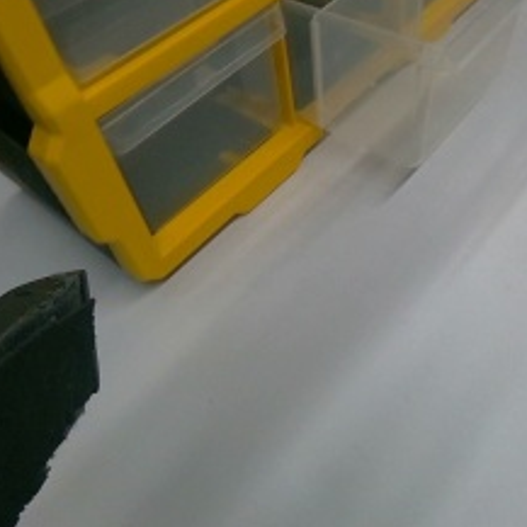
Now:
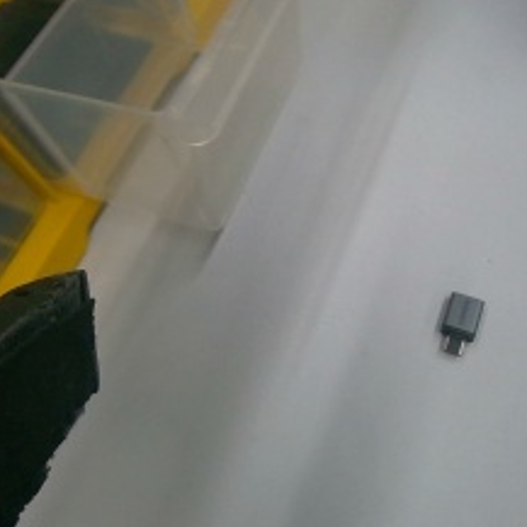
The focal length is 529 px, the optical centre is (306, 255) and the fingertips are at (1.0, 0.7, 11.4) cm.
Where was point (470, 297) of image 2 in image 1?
out of view
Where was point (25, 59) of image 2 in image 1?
out of view
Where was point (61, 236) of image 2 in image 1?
[285, 152]
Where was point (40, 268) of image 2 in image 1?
[259, 173]
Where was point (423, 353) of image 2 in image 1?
out of view
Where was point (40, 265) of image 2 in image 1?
[261, 170]
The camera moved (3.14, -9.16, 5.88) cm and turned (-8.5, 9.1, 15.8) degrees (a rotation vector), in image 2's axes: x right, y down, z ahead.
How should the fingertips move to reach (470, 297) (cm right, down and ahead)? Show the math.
In image 1: out of view, so can't triangulate
Depth ≈ 23.4 cm
Right of the camera = (x − centre x) × depth / focal length = (470 − 306) × 23.4 / 529 = 7.3 cm
Down from the camera = (y − centre y) × depth / focal length = (297 − 255) × 23.4 / 529 = 1.9 cm
Offset = (right, down, depth) − fingertips = (7.3, 1.9, 23.4) − (1.0, 0.7, 11.4) = (6.3, 1.2, 12.0) cm
Between the fingers? no
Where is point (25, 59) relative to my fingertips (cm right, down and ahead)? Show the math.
In image 1: out of view, so can't triangulate
Depth ≈ 18.9 cm
Right of the camera = (x − centre x) × depth / focal length = (25 − 306) × 18.9 / 529 = -10.0 cm
Down from the camera = (y − centre y) × depth / focal length = (59 − 255) × 18.9 / 529 = -7.0 cm
Offset = (right, down, depth) − fingertips = (-10.0, -7.0, 18.9) − (1.0, 0.7, 11.4) = (-11.0, -7.7, 7.5) cm
Between the fingers? no
